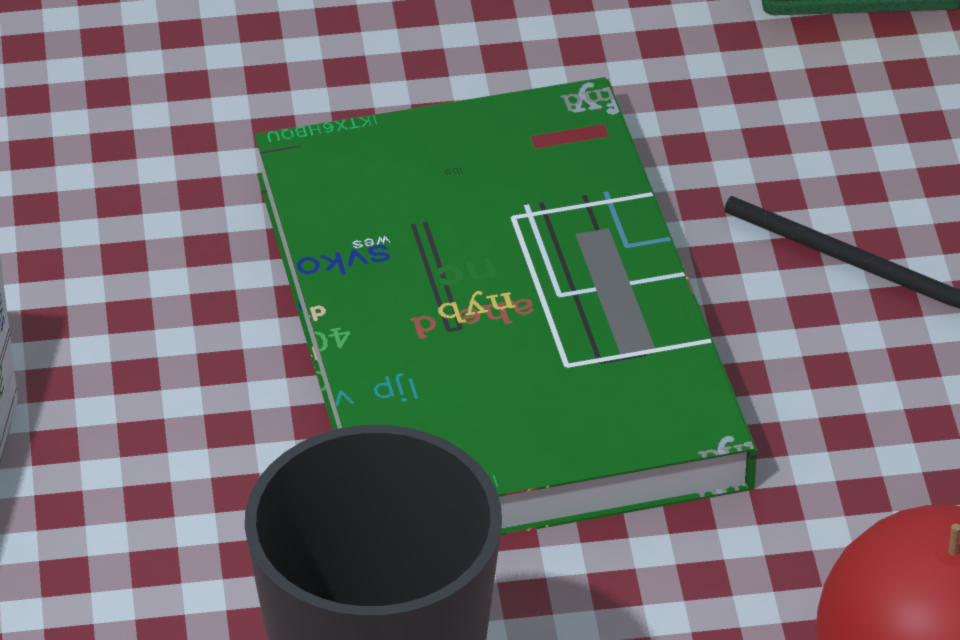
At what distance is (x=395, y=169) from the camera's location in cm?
125.0

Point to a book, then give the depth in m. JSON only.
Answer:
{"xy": [508, 300], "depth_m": 1.208}

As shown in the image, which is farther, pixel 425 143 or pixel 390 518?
pixel 425 143

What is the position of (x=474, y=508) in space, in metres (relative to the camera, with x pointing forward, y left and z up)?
(1.035, 0.001, -0.049)

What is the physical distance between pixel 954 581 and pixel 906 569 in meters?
0.014

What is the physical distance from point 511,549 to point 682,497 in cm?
5.5

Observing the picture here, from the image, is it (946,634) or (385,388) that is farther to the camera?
(385,388)

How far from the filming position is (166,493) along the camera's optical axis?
3.858 feet

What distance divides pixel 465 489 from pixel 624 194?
227mm

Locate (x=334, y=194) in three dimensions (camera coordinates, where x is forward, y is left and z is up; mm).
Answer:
(1242, 46, 39)

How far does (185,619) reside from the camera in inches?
44.91

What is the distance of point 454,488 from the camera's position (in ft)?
3.413

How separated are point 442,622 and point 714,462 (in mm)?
182

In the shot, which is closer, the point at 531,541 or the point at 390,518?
the point at 390,518

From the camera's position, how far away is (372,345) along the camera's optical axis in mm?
1194

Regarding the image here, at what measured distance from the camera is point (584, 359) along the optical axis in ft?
3.903

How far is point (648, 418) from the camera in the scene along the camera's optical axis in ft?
3.845

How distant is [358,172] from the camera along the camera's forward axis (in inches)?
49.17
